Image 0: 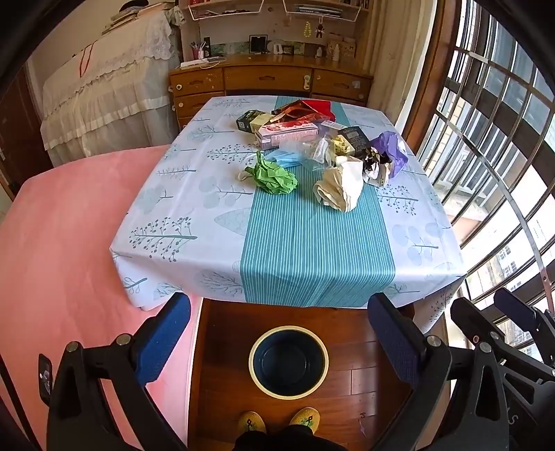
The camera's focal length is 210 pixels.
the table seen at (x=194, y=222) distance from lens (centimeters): 32.8
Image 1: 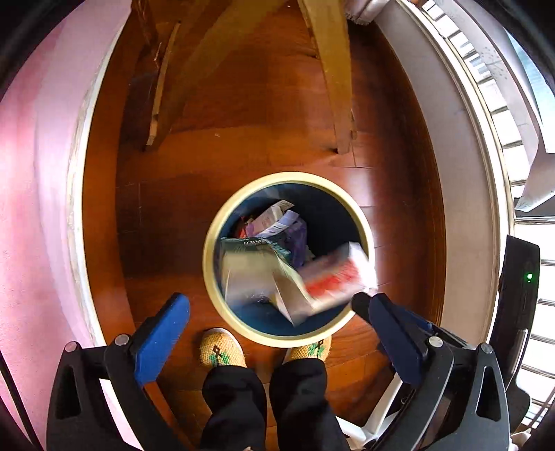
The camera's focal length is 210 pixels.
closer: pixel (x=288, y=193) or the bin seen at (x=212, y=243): bin seen at (x=212, y=243)
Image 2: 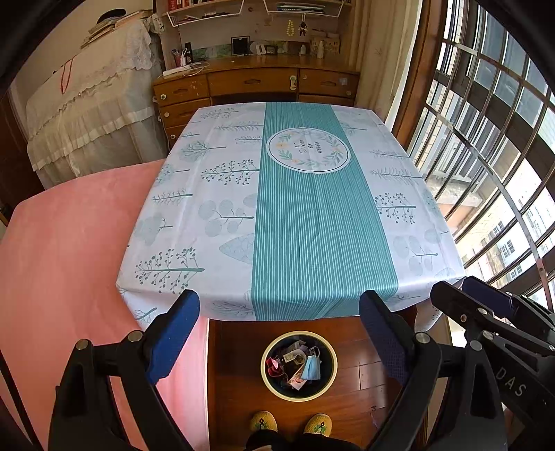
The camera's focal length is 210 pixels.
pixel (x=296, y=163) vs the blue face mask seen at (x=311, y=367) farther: blue face mask seen at (x=311, y=367)
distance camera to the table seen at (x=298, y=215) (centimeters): 37.2
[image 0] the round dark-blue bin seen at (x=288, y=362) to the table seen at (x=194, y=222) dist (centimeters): 72.0
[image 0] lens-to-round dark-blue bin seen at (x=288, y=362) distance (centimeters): 76.3
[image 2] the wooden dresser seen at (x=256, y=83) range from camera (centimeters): 94.8
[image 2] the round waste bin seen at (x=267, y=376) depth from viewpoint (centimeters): 57.1
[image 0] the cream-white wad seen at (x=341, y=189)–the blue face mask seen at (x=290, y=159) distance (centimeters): 14.0
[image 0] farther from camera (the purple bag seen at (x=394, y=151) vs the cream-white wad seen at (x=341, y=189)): purple bag
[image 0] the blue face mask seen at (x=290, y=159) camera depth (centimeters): 39.9
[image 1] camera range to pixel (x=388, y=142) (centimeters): 60.5
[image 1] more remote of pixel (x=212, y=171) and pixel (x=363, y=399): pixel (x=363, y=399)
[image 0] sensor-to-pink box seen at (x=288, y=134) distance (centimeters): 43.0
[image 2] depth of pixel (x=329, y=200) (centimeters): 39.4
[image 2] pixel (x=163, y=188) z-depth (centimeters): 41.4
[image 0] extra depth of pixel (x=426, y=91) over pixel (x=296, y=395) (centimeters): 15.1
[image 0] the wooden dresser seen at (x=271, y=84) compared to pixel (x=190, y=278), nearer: pixel (x=190, y=278)
